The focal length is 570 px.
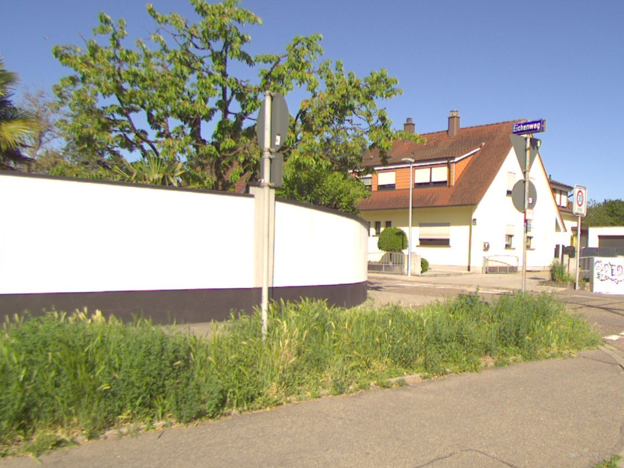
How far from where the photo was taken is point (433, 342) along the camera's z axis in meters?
6.30

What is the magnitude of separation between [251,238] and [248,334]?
389cm

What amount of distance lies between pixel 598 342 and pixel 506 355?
7.74 feet

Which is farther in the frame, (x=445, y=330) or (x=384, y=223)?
(x=384, y=223)

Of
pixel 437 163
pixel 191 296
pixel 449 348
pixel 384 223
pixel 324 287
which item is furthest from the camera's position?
pixel 384 223

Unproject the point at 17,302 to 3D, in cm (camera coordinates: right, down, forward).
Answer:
(-368, 85, 744)

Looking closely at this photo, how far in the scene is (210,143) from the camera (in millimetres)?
10910

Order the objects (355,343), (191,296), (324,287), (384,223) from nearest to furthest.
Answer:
(355,343) → (191,296) → (324,287) → (384,223)

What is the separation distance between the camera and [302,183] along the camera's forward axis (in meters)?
10.6

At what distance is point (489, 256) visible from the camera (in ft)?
85.6

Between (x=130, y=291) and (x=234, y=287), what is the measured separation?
5.38ft

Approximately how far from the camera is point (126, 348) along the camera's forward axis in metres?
4.57

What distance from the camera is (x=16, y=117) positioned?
12008 millimetres

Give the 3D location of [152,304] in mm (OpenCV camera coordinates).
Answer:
(-2296, 984, 8413)

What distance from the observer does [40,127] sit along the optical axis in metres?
12.0

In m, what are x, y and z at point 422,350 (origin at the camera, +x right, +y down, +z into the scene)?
(1.35, 1.36, 6.73)

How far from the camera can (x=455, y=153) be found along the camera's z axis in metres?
27.5

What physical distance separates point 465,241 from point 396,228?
11.1ft

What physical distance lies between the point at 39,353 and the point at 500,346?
5259mm

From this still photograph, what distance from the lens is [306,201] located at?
1048 cm

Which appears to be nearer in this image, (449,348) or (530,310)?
(449,348)

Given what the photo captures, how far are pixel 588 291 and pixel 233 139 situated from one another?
12006 mm

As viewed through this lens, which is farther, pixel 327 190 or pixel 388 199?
pixel 388 199
